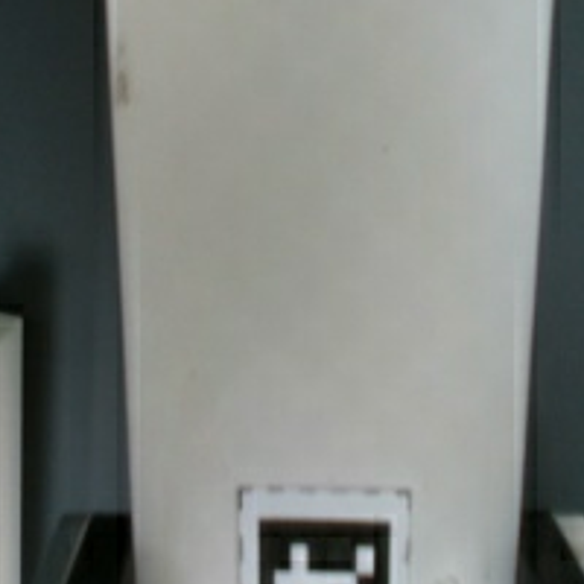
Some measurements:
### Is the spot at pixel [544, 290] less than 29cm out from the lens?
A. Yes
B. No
A.

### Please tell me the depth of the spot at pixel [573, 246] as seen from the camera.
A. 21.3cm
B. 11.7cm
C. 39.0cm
A.

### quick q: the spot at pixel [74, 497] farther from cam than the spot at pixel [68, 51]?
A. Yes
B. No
A.

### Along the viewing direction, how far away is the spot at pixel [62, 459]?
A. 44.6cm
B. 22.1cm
B.

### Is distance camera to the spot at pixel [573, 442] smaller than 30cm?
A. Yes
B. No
A.

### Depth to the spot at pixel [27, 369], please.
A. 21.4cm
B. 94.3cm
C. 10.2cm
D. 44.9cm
A.

